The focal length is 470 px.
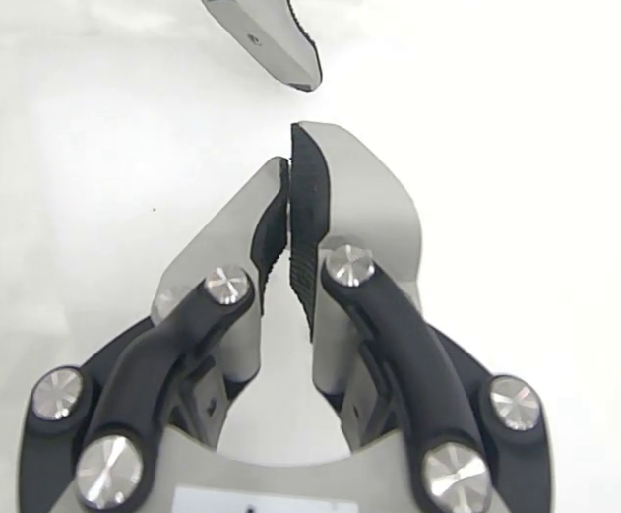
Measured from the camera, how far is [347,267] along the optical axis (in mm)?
91

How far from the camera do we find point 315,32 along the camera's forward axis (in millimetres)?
229

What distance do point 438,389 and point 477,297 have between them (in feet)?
0.544

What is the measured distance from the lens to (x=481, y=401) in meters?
0.078

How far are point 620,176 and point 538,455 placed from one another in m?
0.253

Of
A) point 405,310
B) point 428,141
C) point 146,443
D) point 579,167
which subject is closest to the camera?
point 146,443

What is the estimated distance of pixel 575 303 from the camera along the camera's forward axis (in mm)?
246

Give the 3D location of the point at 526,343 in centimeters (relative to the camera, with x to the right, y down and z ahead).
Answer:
(9.8, 3.8, 23.3)

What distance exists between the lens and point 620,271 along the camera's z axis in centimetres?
25.7

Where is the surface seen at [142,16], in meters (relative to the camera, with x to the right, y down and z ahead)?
(-0.081, -0.116, 0.204)

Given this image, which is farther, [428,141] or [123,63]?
[428,141]

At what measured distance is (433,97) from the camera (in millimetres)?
242

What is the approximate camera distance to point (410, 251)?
9.9cm

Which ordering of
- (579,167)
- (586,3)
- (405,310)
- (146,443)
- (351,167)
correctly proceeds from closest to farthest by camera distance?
(146,443) → (405,310) → (351,167) → (579,167) → (586,3)

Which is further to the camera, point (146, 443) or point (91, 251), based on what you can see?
point (91, 251)

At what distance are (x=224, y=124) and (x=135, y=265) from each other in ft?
0.244

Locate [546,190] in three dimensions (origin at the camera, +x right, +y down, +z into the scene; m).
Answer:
(0.123, -0.035, 0.253)

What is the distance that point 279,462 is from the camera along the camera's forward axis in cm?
19.4

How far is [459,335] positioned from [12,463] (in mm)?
184

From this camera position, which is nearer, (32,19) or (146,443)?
(146,443)

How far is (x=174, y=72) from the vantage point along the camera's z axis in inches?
8.06

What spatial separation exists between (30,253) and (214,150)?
88mm
